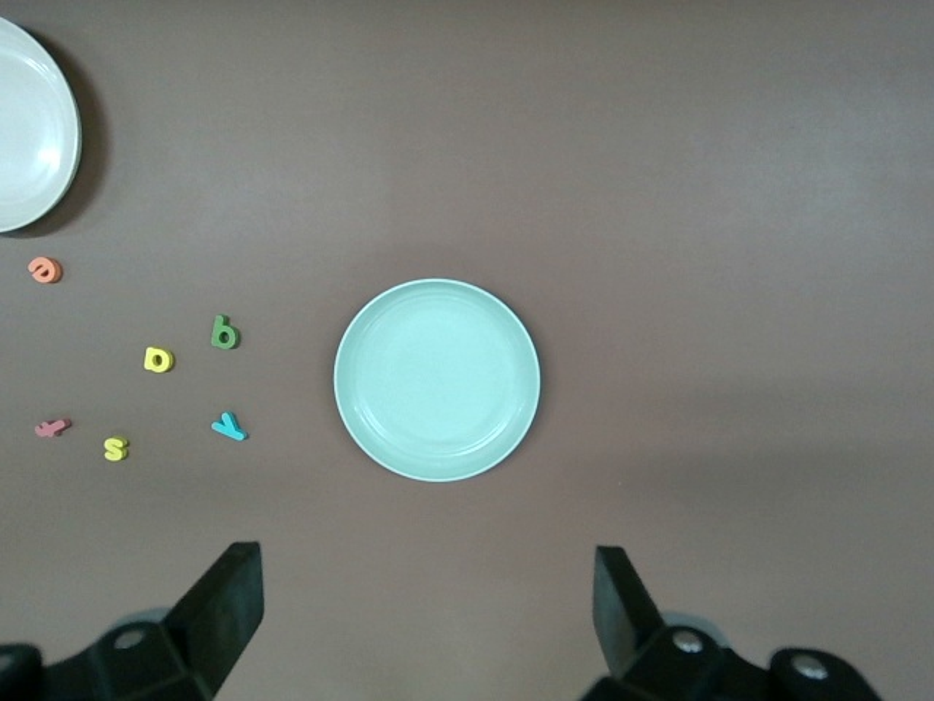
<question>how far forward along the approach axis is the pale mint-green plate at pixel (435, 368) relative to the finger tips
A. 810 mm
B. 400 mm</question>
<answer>B.</answer>
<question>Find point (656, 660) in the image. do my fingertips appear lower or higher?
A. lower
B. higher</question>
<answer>B.</answer>
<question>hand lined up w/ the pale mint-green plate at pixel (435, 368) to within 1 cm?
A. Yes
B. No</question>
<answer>B.</answer>
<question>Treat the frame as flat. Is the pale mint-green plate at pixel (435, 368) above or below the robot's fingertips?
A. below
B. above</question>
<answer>B.</answer>
